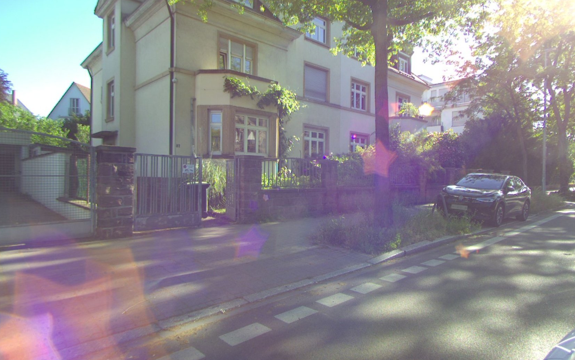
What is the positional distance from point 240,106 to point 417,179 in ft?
28.7

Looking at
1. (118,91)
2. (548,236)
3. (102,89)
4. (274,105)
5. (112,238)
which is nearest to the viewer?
(112,238)

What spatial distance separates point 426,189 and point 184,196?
12.1 meters

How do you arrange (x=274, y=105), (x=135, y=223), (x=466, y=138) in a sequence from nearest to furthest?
(x=135, y=223)
(x=274, y=105)
(x=466, y=138)

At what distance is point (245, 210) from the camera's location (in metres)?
9.25

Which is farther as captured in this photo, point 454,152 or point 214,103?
point 454,152

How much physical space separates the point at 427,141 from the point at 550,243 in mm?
17520

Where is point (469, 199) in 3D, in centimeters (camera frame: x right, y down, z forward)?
(571, 57, 1073)

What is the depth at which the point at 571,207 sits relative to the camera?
55.2ft

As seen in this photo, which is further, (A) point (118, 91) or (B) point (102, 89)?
(B) point (102, 89)

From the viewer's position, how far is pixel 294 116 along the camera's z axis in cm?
1735

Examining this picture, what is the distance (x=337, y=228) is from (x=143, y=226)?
4250 mm

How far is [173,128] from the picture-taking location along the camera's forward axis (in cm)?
1319

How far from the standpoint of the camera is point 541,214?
1375 cm

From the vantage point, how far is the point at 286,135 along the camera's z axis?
1693cm

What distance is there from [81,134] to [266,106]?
17.3 m

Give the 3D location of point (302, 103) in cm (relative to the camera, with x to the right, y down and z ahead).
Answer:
(77, -382, 1775)

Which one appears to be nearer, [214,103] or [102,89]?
[214,103]

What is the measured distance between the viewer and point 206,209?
416 inches

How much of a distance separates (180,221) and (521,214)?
1180cm

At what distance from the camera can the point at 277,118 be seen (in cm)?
1574

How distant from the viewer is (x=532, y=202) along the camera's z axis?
1262 cm

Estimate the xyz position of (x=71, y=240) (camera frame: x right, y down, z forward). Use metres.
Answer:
(-4.15, 1.12, 6.67)
